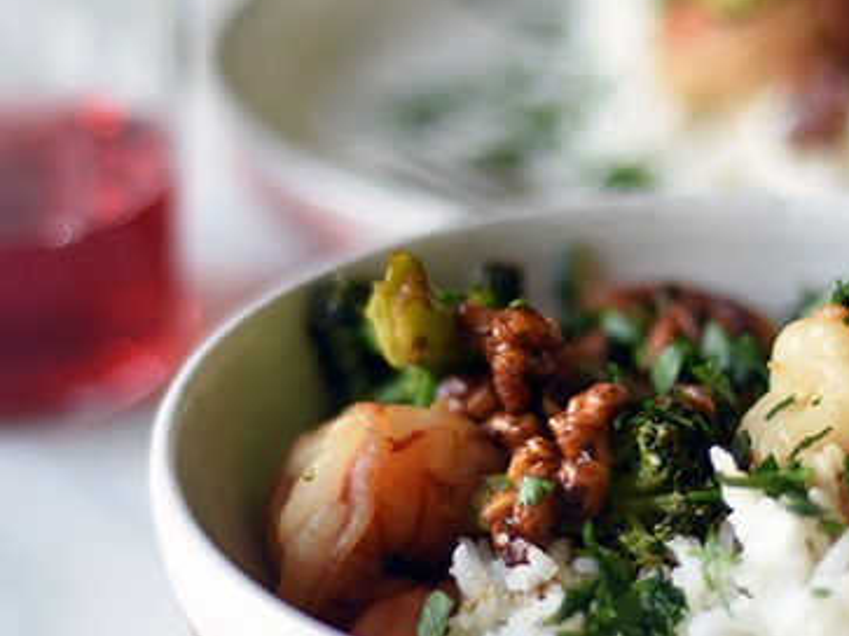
(1) What's the depth to the candied walnut near (555, 475)?
Solution: 51.9 cm.
(2) Give me the range from the camera to the point at (740, 136).
Solution: 76.8 cm.
(3) Please determine how far apart the point at (68, 129) and the candied walnut near (555, 475) are.
Solution: 20.9 cm.
(4) The point at (101, 307) — depth?
Solution: 65.8 cm.
(5) need distance the point at (740, 136) to the point at (101, 307)
Solution: 17.1 cm.
(6) What's the distance from my viewpoint to the point at (541, 234)?
Solution: 59.8 cm.
(7) Could you estimate how far the point at (68, 129) is from the camera?
Solution: 68.5 cm.
